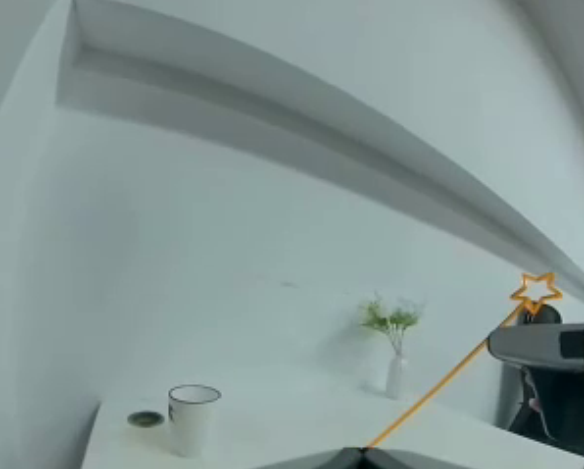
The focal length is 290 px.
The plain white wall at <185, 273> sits 63 centimetres from the camera.
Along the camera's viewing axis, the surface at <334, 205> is 81 centimetres out.
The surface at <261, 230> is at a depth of 71 centimetres.
